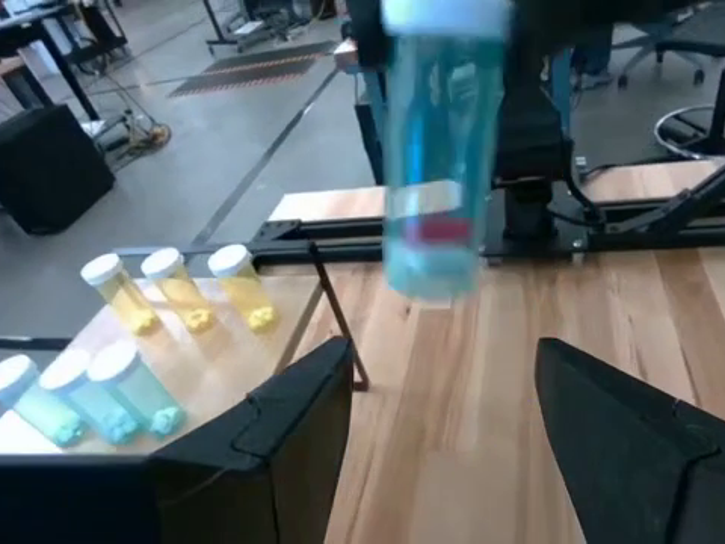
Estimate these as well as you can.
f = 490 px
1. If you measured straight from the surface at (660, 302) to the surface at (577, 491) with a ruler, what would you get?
45.2 centimeters
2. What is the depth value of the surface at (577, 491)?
8.3 centimeters
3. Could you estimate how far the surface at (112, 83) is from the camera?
457.2 centimeters
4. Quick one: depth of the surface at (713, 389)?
37.3 centimeters
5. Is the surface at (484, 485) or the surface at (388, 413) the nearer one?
the surface at (484, 485)
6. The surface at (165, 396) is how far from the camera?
30.5 centimeters
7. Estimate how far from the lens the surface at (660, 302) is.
45.5 centimeters
